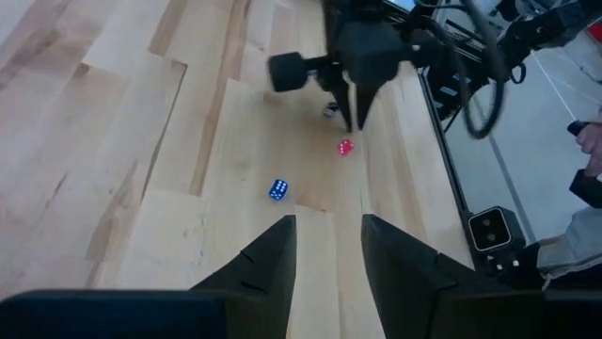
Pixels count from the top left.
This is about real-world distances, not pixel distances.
- point column 160, row 41 → point column 373, row 254 length: 35 cm.
- depth reading for point column 253, row 265: 7 cm.
- point column 299, row 18 distance from viewpoint: 48 cm.
- Distance (point column 175, row 224, point column 130, row 182): 5 cm.
- viewer distance to point column 160, row 41: 33 cm.
- camera-to-point column 29, row 131 distance: 23 cm.
- camera-to-point column 373, row 254 distance: 9 cm.
- point column 130, row 182 depth estimate: 24 cm.
